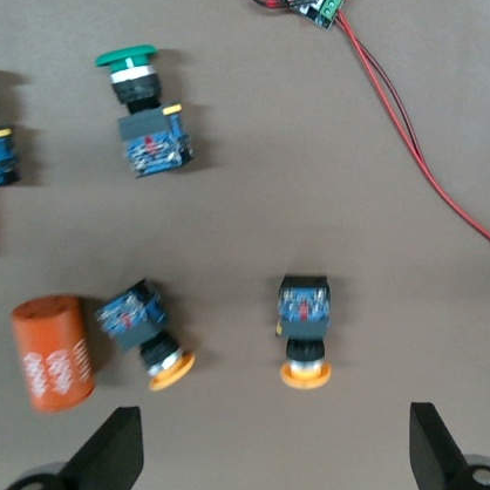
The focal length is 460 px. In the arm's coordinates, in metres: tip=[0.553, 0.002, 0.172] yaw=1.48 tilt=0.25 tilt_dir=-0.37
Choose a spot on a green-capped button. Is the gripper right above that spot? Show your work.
Green-capped button: pixel (133, 56)
Spot straight below the gripper: (310, 246)
Gap right in the image ≈ -0.105 m
Gap up in the image ≈ 0.132 m
Image right, in the arm's axes = (cos(yaw), sin(yaw)) = (cos(1.48), sin(1.48)) = (0.091, 0.996)
Image up, in the arm's axes = (-sin(yaw), cos(yaw)) = (-0.996, 0.091)
Move = gap right × image right + gap up × image up = -0.105 × (0.091, 0.996) + 0.132 × (-0.996, 0.091) = (-0.141, -0.093) m
New position = tip + move = (0.553, 0.002) + (-0.141, -0.093) = (0.412, -0.091) m
Distance to move = √((-0.141)² + (-0.093)²) = 0.169 m
Lined up (within 0.02 m)? 0.169 ≥ 0.02, so no
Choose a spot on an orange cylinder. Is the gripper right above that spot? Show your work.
Orange cylinder: pixel (47, 322)
Spot straight below the gripper: (310, 246)
Gap right in the image ≈ -0.189 m
Gap up in the image ≈ -0.045 m
Image right, in the arm's axes = (cos(yaw), sin(yaw)) = (cos(1.48), sin(1.48)) = (0.091, 0.996)
Image up, in the arm's axes = (-sin(yaw), cos(yaw)) = (-0.996, 0.091)
Move = gap right × image right + gap up × image up = -0.189 × (0.091, 0.996) + (-0.045) × (-0.996, 0.091) = (0.028, -0.192) m
New position = tip + move = (0.553, 0.002) + (0.028, -0.192) = (0.581, -0.190) m
Distance to move = √(0.028² + (-0.192)²) = 0.194 m
Lined up (within 0.02 m)? 0.194 ≥ 0.02, so no
